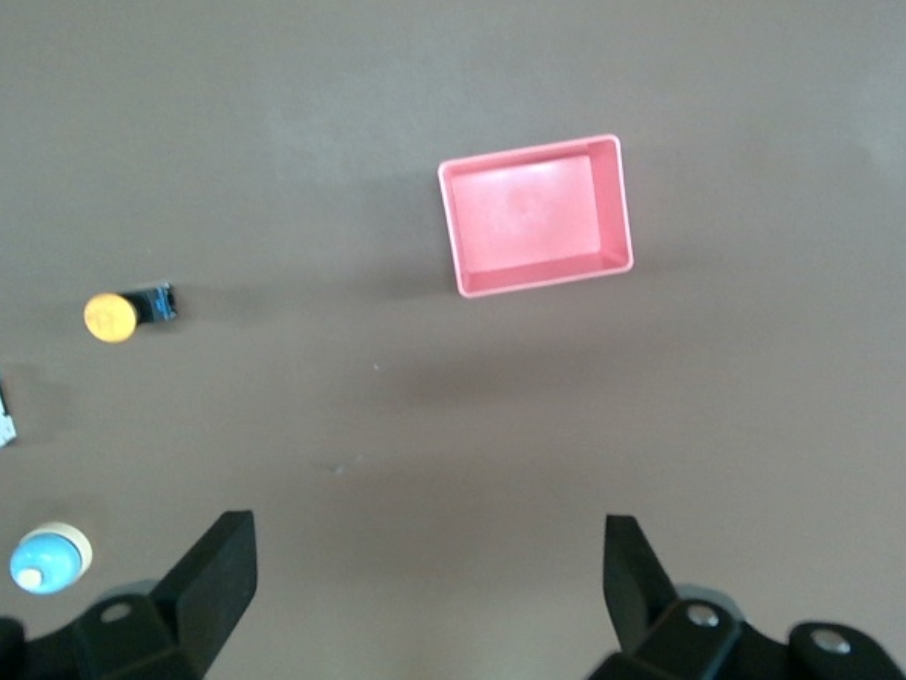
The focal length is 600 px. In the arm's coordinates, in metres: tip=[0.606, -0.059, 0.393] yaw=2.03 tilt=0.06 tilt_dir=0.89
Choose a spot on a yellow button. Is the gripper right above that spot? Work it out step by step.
Yellow button: pixel (111, 318)
Where the gripper would land: (448, 306)
Error right in the picture ≈ -0.266 m
Error up in the picture ≈ 0.009 m, after correcting for the viewing angle (in raw pixels, the point is below the landing spot)
Picture right, in the arm's axes = (cos(yaw), sin(yaw)) = (cos(2.03), sin(2.03)) = (-0.443, 0.896)
Picture up, in the arm's axes = (-sin(yaw), cos(yaw)) = (-0.896, -0.443)
Move = error right × picture right + error up × picture up = -0.266 × (-0.443, 0.896) + 0.009 × (-0.896, -0.443) = (0.110, -0.242) m
Target = tip + move = (0.606, -0.059) + (0.110, -0.242) = (0.716, -0.301) m
Length of the move = √(0.110² + (-0.242)²) = 0.266 m
Lined up (within 0.02 m)? 0.266 ≥ 0.02, so no
